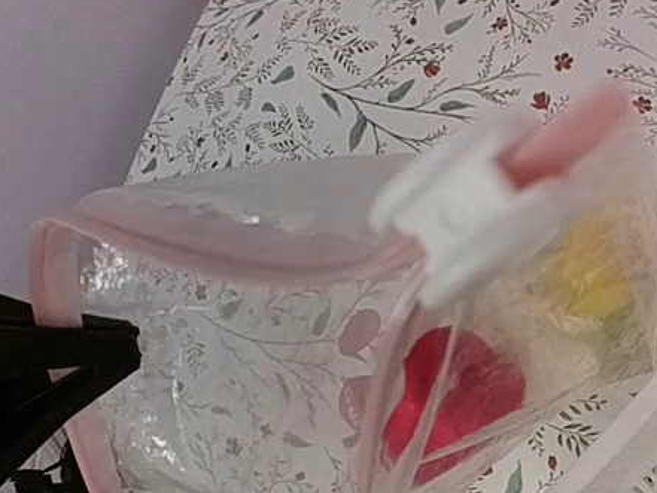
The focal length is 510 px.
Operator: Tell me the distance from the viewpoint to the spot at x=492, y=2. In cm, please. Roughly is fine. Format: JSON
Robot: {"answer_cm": 40}
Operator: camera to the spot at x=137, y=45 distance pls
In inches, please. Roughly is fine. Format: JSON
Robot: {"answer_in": 26}
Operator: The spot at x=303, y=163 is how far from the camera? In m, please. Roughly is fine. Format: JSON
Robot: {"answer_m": 0.47}
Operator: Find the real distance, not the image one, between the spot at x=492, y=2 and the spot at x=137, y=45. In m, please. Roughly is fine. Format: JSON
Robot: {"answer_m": 0.49}
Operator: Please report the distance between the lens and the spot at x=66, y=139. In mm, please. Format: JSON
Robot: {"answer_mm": 624}
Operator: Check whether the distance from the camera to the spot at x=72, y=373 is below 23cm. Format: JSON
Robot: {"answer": true}
